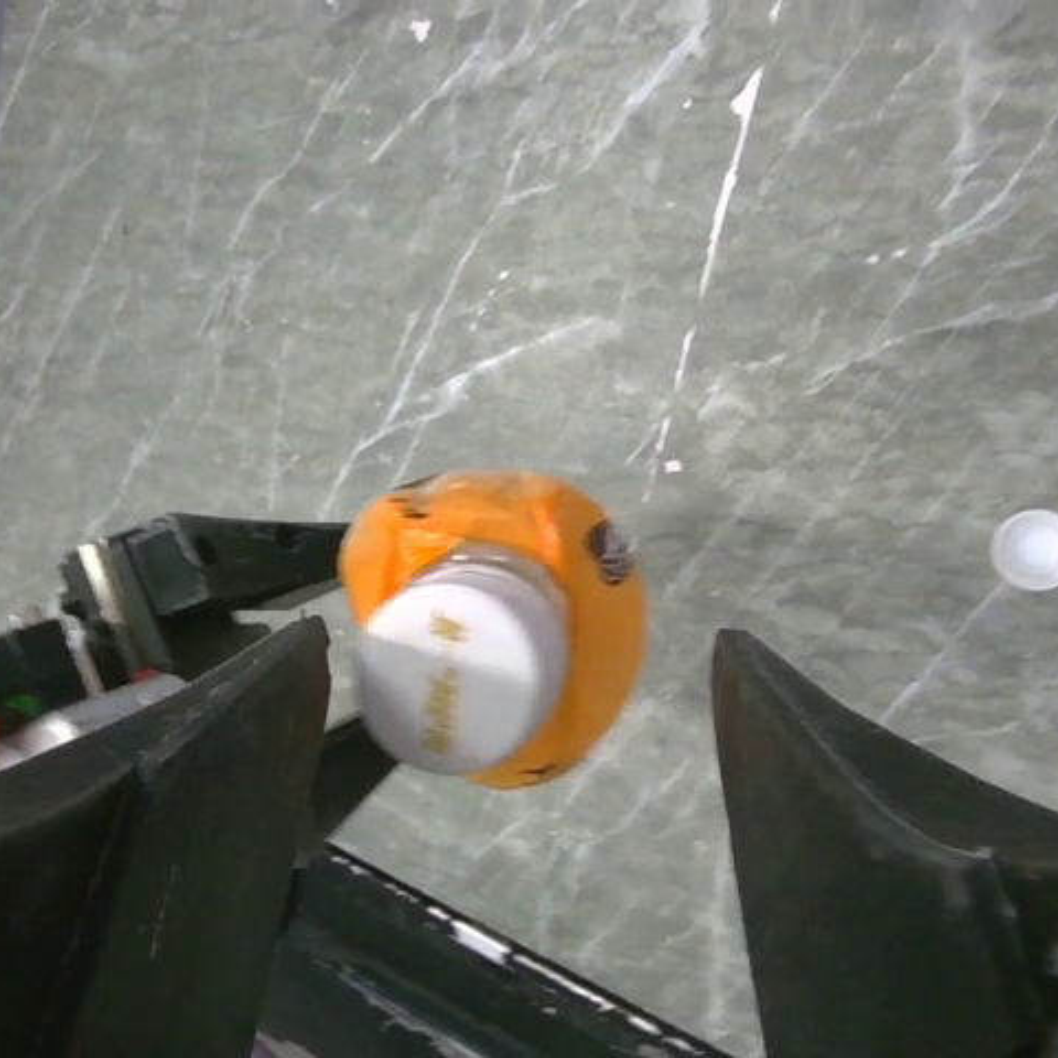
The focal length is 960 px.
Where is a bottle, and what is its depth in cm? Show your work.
Pixel: (486, 560)
Edge pixels: (476, 471), (520, 786)
Apparent span = √((520 − 476)² + (786 − 471)²) = 318 px
True span ≈ 5.9 cm
Distance = focal length × true span / apparent span = 960 × 5.9 / 318 = 17.8 cm
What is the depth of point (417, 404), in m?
0.496
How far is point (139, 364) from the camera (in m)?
0.577
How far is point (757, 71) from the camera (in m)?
0.415
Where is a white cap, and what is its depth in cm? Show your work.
Pixel: (461, 649)
Edge pixels: (381, 745), (540, 586)
Apparent span = √((540 − 381)² + (745 − 586)²) = 225 px
True span ≈ 3.5 cm
Distance = focal length × true span / apparent span = 960 × 3.5 / 225 = 14.9 cm
